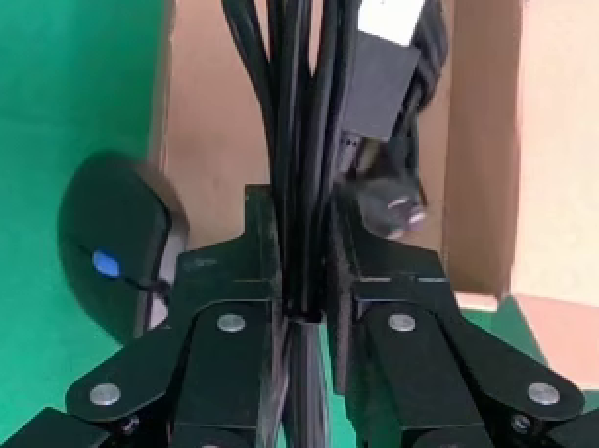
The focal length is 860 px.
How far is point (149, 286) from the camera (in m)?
0.351
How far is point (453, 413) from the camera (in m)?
0.097
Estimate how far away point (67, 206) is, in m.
0.390
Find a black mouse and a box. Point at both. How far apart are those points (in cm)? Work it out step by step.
Black mouse: at (122, 229), depth ≈ 36.2 cm
Box: at (590, 116), depth ≈ 51.4 cm
Gap in the image plane ≈ 26.7 cm
Depth gap = 51.4 - 36.2 = 15.2 cm
Total distance = sqrt(gap in the image plane^2 + depth gap^2) = sqrt(26.7^2 + 15.2^2) = 30.7 cm
